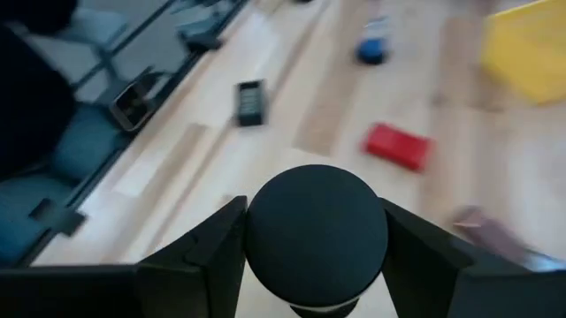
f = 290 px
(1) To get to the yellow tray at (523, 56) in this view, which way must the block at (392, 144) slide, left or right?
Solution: Right.
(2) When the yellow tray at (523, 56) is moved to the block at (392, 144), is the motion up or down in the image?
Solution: Down.
